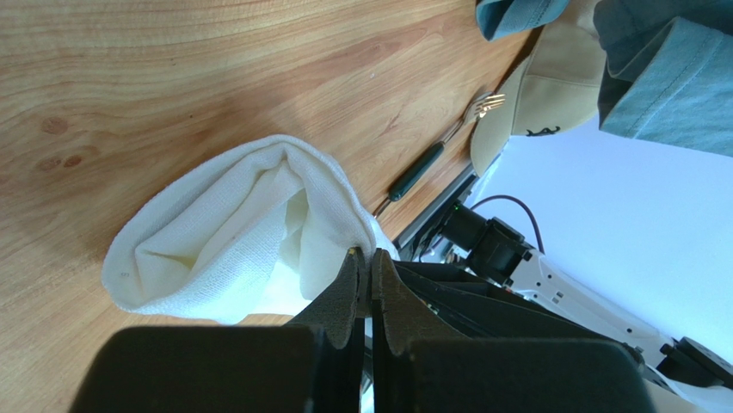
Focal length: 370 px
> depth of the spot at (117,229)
12.3 centimeters
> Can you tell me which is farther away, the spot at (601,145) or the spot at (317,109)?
the spot at (601,145)
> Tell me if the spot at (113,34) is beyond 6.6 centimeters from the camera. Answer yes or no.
yes
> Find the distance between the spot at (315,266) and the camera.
16.6 centimeters
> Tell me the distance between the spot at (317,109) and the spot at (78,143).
10.1 centimeters
